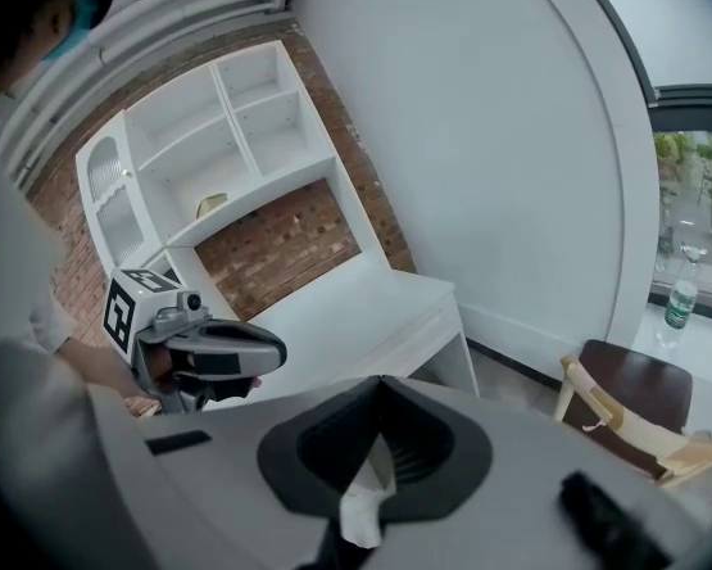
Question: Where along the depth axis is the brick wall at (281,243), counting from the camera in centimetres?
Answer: I'd say 98 cm.

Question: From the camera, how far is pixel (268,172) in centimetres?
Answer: Somewhere near 82 cm.

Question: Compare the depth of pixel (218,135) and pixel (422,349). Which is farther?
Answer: I think pixel (218,135).

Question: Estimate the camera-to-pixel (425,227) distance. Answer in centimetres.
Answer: Close to 95 cm.

